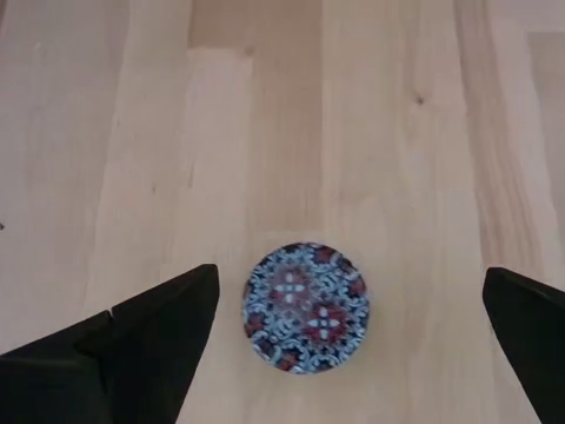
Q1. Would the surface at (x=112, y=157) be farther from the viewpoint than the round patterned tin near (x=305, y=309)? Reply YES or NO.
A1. YES

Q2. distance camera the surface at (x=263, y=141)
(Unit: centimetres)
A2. approx. 25.3 centimetres

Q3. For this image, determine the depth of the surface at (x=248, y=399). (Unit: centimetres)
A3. approx. 21.1 centimetres

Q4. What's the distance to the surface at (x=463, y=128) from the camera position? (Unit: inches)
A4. approx. 9.5 inches

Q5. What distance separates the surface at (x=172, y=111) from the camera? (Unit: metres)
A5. approx. 0.267 metres

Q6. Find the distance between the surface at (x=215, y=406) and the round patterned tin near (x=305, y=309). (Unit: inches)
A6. approx. 3.3 inches

